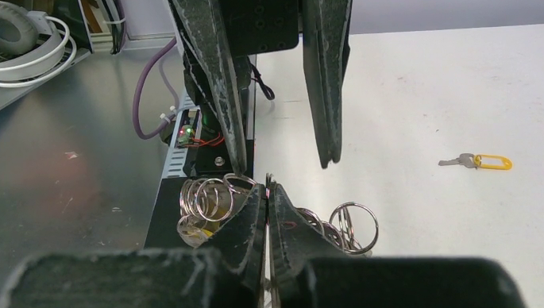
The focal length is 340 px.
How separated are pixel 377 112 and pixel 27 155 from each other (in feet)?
1.792

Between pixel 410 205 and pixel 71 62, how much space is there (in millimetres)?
646

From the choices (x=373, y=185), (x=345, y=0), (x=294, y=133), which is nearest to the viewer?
(x=345, y=0)

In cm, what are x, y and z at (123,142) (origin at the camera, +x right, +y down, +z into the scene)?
(-23.0, -1.8, 52.8)

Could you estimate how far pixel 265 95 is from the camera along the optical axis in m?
0.564

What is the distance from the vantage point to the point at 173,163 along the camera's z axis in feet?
1.615

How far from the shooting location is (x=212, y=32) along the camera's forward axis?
134 mm

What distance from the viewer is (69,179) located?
0.485 meters

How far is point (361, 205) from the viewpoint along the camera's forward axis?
0.424m

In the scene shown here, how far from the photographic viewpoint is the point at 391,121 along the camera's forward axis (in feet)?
1.713

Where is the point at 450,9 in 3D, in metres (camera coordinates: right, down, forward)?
(0.377, -0.304, 0.715)

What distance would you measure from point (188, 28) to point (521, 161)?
49.2cm

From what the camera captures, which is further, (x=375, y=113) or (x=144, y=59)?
(x=144, y=59)

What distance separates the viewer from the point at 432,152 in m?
0.475

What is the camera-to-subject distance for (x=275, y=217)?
104mm

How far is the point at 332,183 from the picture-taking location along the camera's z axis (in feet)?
1.479

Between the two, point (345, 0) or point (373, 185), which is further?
point (373, 185)

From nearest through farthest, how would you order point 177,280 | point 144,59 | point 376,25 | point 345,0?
point 177,280 < point 345,0 < point 144,59 < point 376,25

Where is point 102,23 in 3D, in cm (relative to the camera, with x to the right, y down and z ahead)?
(-34.8, -26.8, 69.5)

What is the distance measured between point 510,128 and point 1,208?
2.371 ft

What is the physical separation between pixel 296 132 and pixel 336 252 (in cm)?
44.7

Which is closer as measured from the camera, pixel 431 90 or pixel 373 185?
pixel 373 185

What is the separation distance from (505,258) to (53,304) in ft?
1.462
